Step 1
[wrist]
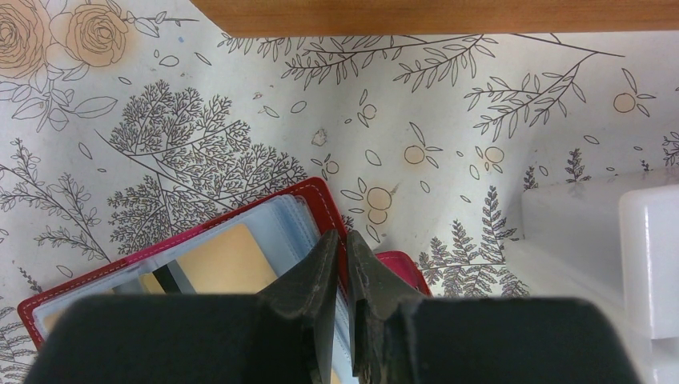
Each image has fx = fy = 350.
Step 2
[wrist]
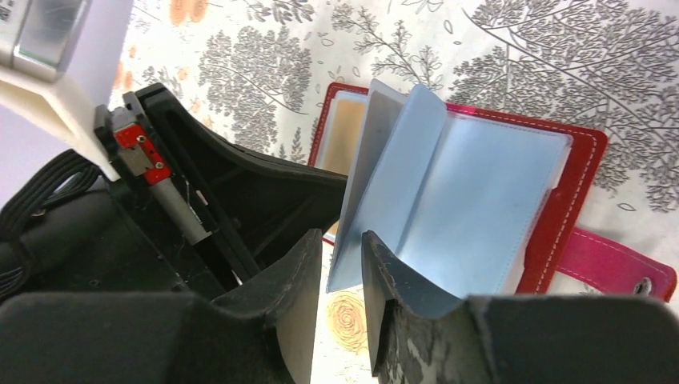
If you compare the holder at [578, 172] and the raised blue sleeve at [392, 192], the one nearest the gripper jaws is the raised blue sleeve.
